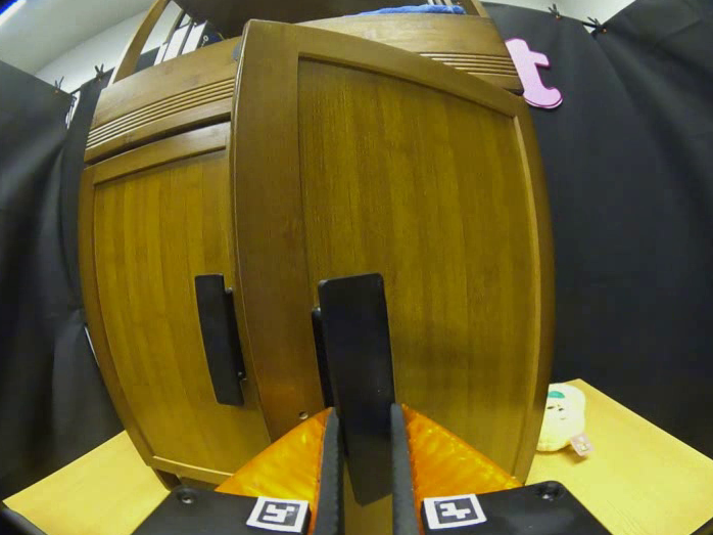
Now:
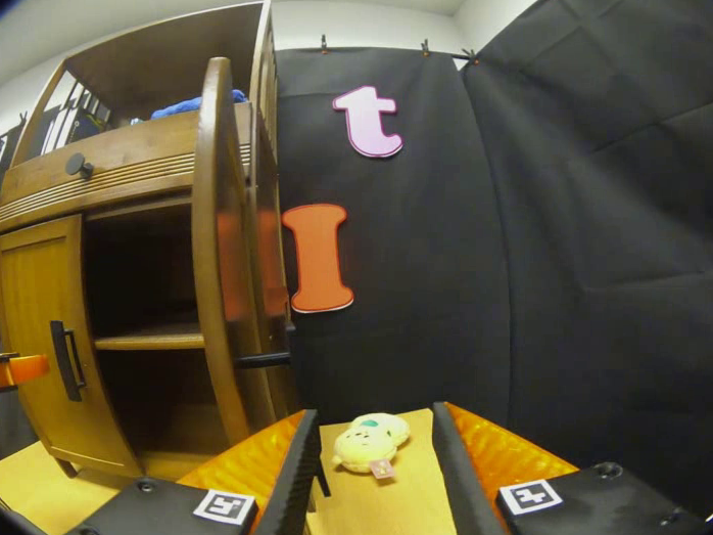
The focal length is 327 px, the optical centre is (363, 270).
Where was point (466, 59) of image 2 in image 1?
[593, 27]
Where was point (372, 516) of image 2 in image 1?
hidden
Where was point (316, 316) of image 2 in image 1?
hidden
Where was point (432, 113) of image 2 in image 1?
[579, 72]
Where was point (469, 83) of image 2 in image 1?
[606, 49]
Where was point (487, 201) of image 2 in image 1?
[642, 165]
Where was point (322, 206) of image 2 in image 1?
hidden
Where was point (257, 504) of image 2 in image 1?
on the gripper
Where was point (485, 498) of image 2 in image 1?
on the gripper
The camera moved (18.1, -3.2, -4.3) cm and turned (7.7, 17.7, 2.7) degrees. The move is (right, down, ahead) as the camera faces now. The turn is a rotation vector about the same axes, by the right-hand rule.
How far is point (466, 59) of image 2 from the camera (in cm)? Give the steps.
Same point in image 1: (593, 27)
Lens distortion: too large to triangulate
Estimated depth ≈ 112.8 cm
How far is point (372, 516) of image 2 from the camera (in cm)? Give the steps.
Same point in image 1: hidden, so can't triangulate
Estimated depth ≈ 40.7 cm
